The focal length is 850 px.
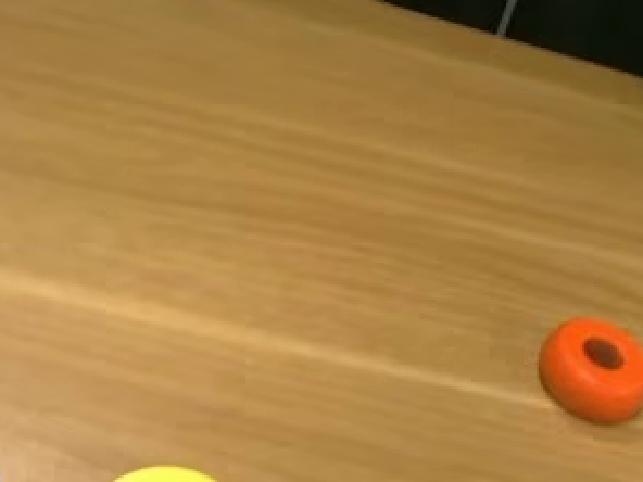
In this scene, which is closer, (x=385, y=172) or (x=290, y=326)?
(x=290, y=326)

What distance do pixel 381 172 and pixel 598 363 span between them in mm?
146

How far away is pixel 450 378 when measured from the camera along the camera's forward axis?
32.2cm

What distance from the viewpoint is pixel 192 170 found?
38.8 centimetres

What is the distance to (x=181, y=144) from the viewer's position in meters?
0.401

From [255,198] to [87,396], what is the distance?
0.132 meters

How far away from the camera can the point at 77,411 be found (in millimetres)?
274

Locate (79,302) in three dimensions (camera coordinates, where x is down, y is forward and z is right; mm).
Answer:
(22, 310, -85)

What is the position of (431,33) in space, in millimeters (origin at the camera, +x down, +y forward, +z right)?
(-143, 575, 76)

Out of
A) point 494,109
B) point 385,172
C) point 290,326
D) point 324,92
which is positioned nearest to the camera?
point 290,326

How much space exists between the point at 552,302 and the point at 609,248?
6.5 centimetres

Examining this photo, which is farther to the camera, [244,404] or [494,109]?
[494,109]

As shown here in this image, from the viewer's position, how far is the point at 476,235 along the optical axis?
1.310 feet

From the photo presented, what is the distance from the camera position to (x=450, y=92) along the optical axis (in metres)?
0.513

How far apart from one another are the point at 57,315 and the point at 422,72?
0.298m

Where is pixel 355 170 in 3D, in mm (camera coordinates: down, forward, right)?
(-35, 419, 17)

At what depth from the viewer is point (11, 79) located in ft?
1.346

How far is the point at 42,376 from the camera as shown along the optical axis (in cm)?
28.2

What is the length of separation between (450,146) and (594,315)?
0.434ft

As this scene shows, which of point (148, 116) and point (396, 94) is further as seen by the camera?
point (396, 94)

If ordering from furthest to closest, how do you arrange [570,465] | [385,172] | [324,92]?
[324,92] → [385,172] → [570,465]

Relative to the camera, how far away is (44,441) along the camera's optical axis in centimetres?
26.3

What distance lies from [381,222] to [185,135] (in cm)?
10.2
